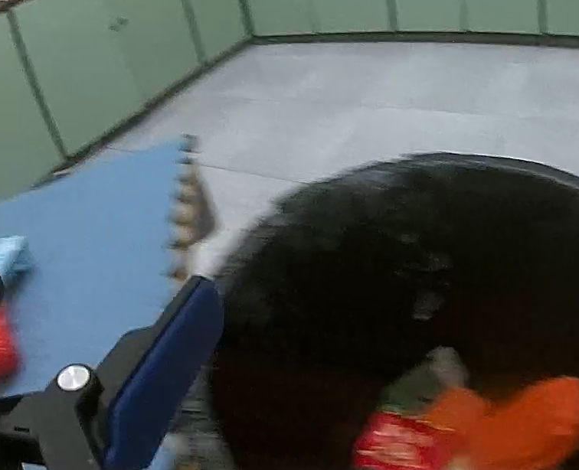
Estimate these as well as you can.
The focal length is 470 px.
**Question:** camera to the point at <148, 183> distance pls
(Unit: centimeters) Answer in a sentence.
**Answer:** The distance between the lens and the point at <148, 183> is 50.3 cm.

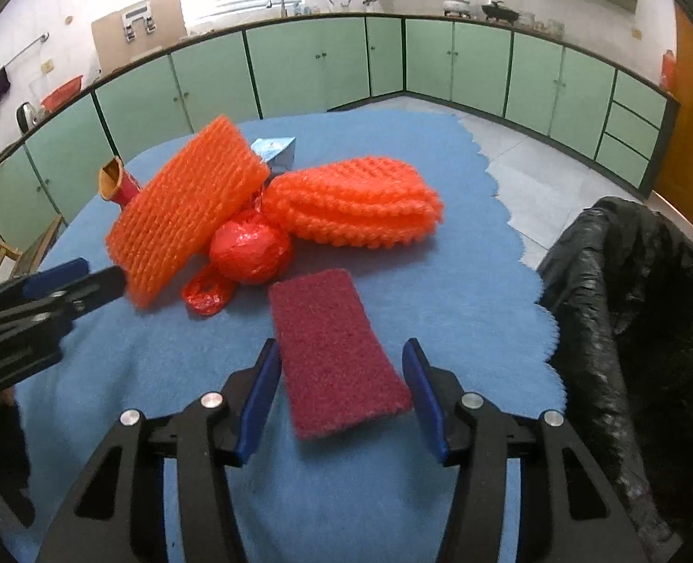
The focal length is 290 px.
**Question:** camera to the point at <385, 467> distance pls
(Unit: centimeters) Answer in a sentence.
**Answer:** The distance between the lens and the point at <385, 467> is 10.3 cm.

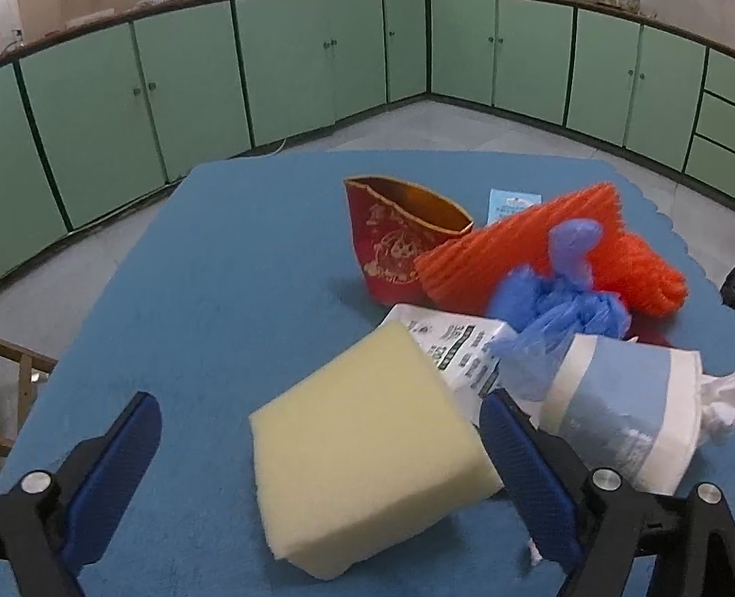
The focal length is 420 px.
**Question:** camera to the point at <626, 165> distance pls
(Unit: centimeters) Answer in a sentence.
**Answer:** The distance between the lens and the point at <626, 165> is 172.0 cm.

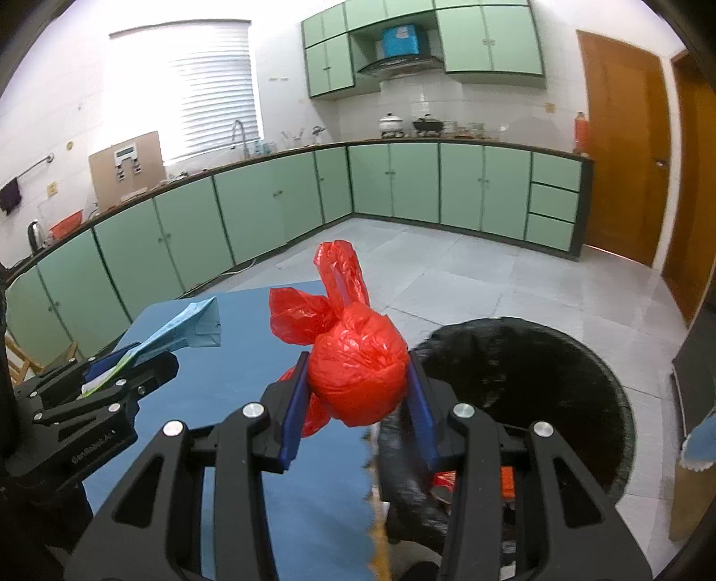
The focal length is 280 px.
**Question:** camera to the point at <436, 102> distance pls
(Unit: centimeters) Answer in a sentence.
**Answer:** The distance between the lens and the point at <436, 102> is 199.4 cm.

